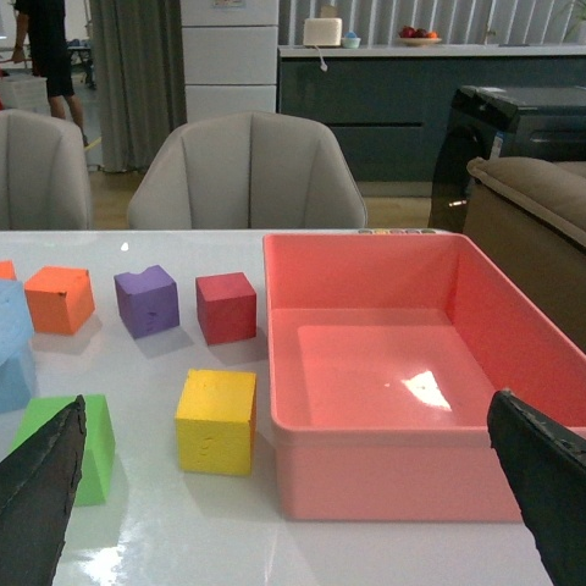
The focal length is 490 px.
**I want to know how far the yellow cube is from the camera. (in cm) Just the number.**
39

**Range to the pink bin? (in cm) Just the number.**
58

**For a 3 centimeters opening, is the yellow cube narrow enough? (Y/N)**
N

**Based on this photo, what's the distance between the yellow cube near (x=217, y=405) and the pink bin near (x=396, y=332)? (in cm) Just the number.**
29

